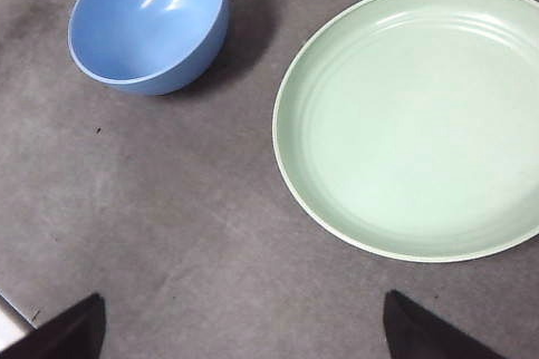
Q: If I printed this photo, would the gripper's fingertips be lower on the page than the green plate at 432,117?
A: yes
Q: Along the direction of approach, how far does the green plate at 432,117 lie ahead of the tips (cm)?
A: 23.2 centimeters
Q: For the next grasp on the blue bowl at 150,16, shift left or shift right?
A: left
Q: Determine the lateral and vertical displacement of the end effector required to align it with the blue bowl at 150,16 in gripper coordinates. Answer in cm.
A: 8.4 centimeters to the left, 5.3 centimeters up
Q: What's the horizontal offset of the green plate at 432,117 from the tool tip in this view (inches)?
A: 5.0 inches to the right
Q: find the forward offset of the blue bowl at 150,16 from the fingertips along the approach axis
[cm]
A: 36.8 centimeters
